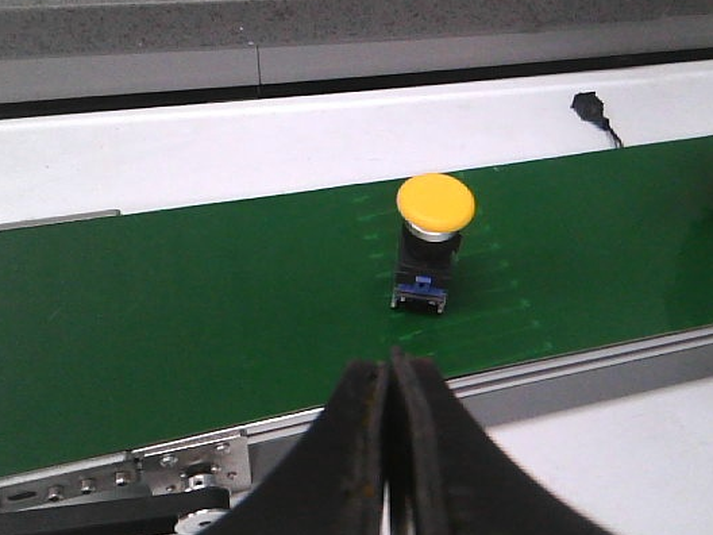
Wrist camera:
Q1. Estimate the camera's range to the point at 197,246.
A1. 38.7 centimetres

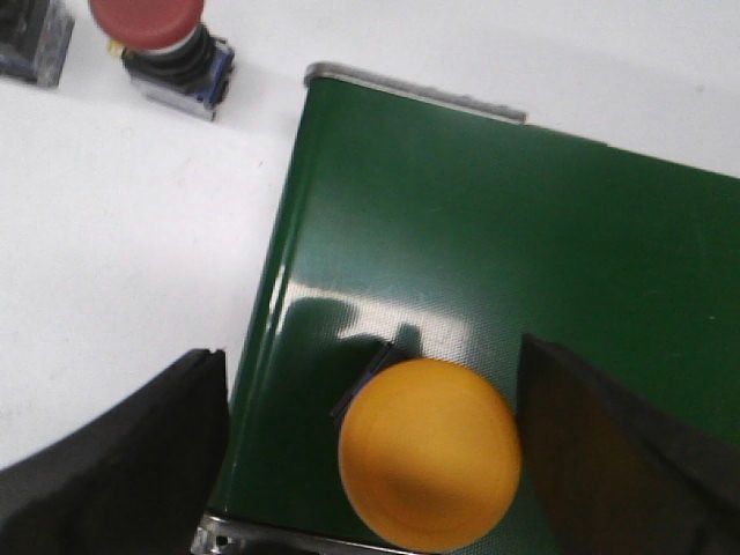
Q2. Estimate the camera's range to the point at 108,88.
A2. 26.0 centimetres

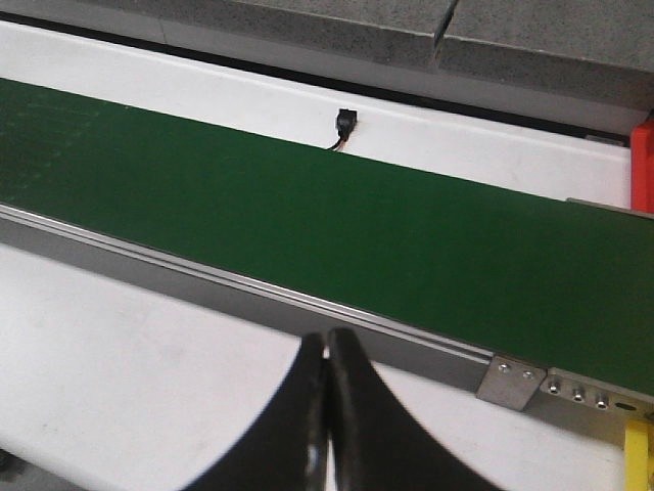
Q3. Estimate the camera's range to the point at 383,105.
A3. 60.0 centimetres

